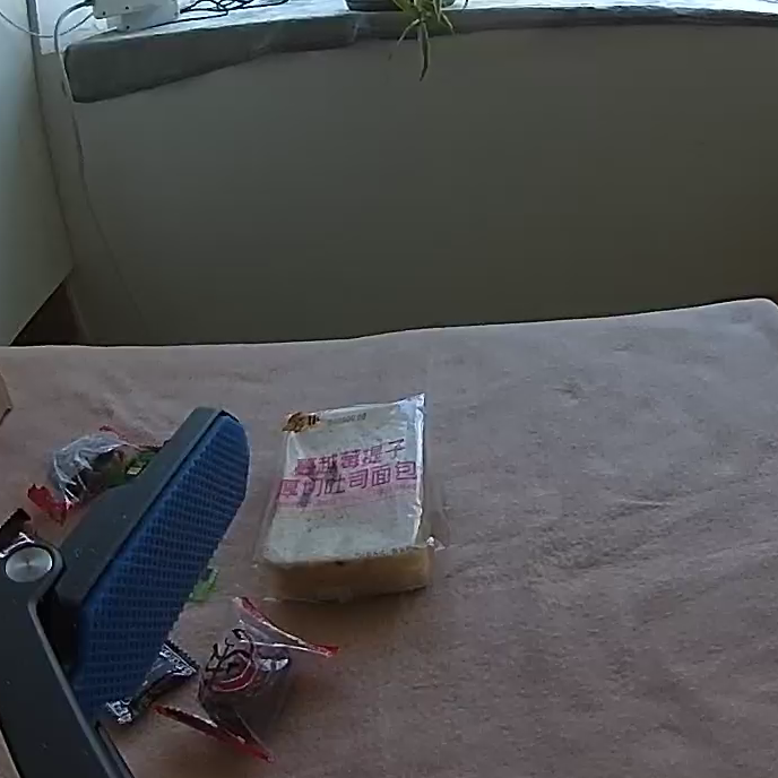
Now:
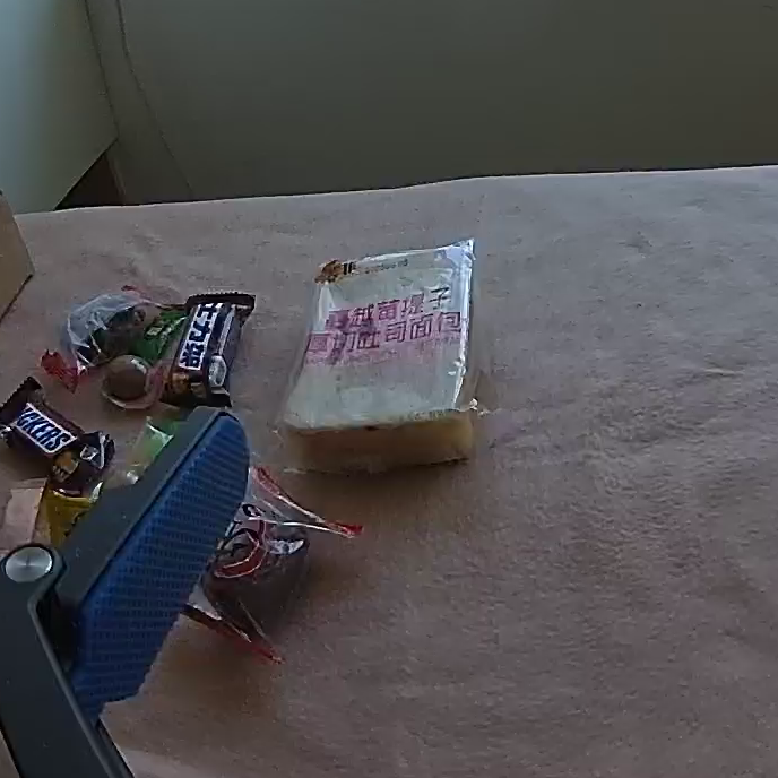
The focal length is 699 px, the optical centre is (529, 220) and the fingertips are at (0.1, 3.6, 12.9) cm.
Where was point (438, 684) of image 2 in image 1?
[411, 777]
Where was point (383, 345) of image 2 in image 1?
[348, 490]
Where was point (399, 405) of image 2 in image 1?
[364, 543]
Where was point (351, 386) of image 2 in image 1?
[320, 526]
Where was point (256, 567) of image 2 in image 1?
[248, 682]
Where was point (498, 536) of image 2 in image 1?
[456, 652]
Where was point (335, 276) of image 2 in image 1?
[300, 427]
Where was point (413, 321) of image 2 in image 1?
[373, 469]
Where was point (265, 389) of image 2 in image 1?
[241, 527]
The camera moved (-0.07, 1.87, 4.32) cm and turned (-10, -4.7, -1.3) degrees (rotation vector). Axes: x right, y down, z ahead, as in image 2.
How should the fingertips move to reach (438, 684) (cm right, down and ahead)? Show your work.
In image 1: (411, 777)
Lens distortion: too large to triangulate
Depth by eye ~ 19.4 cm
Right of the camera ~ -3.1 cm
Down from the camera ~ 15.5 cm
From the fingertips = (right, down, depth) - fingertips = (-3.1, 15.5, 19.4) - (0.1, 3.6, 12.9) = (-3.2, 11.9, 6.5) cm
Between the fingers? no
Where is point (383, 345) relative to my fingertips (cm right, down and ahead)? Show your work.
In image 1: (348, 490)
Lens distortion: too large to triangulate
Depth by eye ~ 29.4 cm
Right of the camera ~ -6.3 cm
Down from the camera ~ 5.4 cm
From the fingertips = (right, down, depth) - fingertips = (-6.3, 5.4, 29.4) - (0.1, 3.6, 12.9) = (-6.4, 1.8, 16.5) cm
Between the fingers? no
